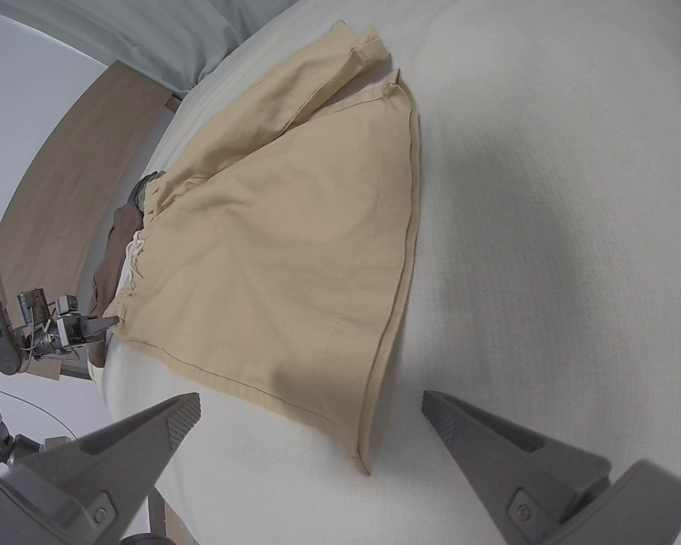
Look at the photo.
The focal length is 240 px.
The range from the camera to pixel (464,390) is 3 inches.
The range from the camera to pixel (461,85) is 5 inches.
The range from the camera to pixel (280,132) is 8 inches.
